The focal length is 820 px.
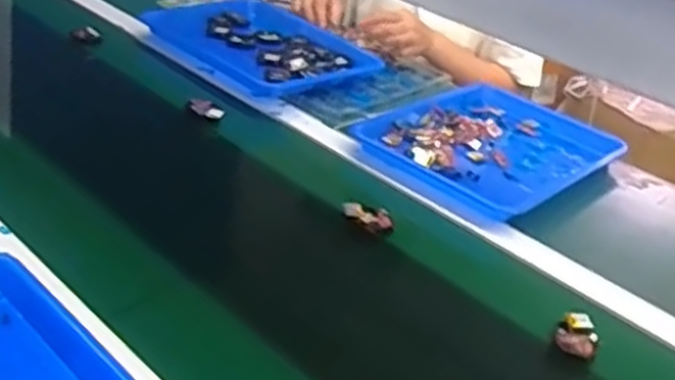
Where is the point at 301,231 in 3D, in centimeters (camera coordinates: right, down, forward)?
(-5.1, 5.6, 117.0)

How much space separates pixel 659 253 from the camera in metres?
0.983

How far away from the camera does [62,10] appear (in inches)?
63.72

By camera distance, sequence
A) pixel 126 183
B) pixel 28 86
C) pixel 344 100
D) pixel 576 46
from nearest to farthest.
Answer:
pixel 576 46 < pixel 344 100 < pixel 126 183 < pixel 28 86

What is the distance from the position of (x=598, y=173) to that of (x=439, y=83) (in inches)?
11.95

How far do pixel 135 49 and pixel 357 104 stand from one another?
1.137 ft

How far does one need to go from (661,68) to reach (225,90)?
0.875 metres

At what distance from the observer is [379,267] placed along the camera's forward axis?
1.200 m

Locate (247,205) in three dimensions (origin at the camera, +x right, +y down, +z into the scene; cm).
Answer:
(-12.4, 1.9, 112.8)

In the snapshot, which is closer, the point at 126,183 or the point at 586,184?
the point at 586,184

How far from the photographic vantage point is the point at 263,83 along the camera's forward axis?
3.564 ft

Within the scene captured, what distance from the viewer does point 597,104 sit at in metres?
2.478

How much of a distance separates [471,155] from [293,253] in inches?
12.20

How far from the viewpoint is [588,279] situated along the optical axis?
0.873m

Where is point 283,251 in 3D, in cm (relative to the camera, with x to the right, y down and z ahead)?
(-7.7, 8.5, 117.9)

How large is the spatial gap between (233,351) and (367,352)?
51.6 cm

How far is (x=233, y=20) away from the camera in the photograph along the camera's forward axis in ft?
4.139

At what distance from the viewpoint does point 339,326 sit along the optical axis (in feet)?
4.040

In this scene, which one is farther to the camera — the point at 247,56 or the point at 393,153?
the point at 247,56

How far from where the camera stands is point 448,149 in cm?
101.9

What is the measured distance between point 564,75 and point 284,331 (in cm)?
177.6

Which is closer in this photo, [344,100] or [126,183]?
[344,100]

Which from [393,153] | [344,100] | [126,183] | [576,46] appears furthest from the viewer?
[126,183]
